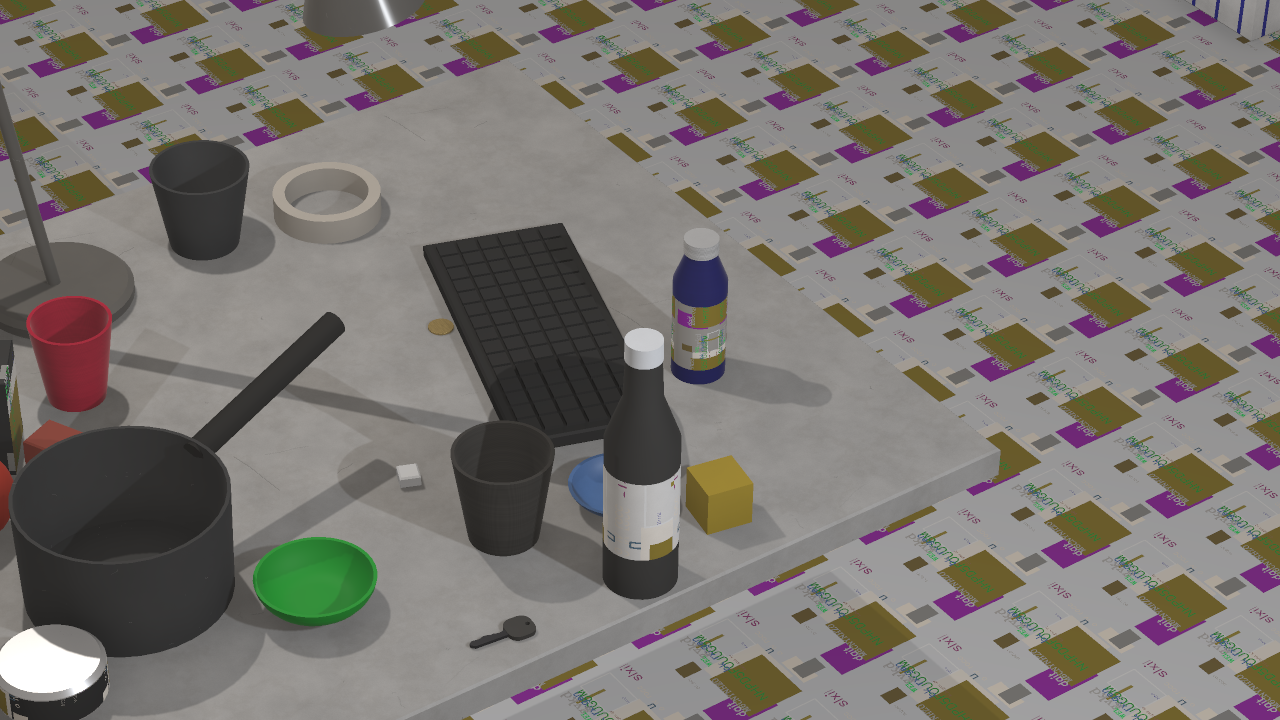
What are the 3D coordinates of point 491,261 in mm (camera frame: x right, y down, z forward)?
(-132, -87, 2972)

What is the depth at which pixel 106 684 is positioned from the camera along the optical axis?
2520mm

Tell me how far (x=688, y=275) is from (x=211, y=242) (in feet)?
1.510

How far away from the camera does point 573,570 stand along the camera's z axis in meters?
2.656

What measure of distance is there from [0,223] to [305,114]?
1.574 ft

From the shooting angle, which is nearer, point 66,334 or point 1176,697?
point 66,334

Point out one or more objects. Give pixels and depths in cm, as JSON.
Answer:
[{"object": "cup", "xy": [201, 196], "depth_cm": 293.8}]

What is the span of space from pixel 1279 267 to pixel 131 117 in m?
1.609

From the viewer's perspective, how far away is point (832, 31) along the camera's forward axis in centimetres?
495.0

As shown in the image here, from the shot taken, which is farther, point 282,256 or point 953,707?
point 953,707

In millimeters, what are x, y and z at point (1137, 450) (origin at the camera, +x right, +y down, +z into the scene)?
(616, 112, 4152)

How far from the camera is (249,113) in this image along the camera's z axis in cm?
474.8

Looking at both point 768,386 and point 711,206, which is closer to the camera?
point 768,386

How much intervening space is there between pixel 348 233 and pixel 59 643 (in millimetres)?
616

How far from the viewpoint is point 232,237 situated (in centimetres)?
299.2

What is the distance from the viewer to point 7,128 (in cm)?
284.0

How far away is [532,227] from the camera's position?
304.3cm

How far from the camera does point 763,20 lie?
497.2cm
